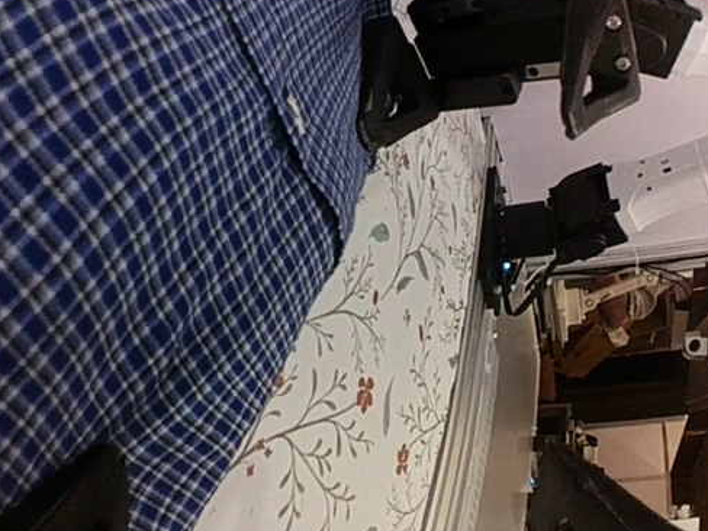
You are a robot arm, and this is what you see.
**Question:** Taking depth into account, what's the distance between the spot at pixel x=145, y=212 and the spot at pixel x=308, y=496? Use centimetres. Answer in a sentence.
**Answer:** A straight line from the spot at pixel x=145, y=212 to the spot at pixel x=308, y=496 would be 12.6 centimetres long.

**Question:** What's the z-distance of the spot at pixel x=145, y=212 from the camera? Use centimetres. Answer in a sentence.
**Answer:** Along the camera's viewing axis, the spot at pixel x=145, y=212 is 10.0 centimetres out.

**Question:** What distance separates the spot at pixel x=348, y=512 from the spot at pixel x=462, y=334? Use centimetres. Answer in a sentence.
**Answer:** Taking depth into account, the spot at pixel x=348, y=512 and the spot at pixel x=462, y=334 are 21.9 centimetres apart.

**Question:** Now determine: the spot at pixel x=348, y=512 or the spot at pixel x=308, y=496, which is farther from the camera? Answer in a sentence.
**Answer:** Comparing the spot at pixel x=348, y=512 with the spot at pixel x=308, y=496, the object at greater depth is the spot at pixel x=348, y=512.

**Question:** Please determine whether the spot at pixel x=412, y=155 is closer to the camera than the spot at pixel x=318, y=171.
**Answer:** no

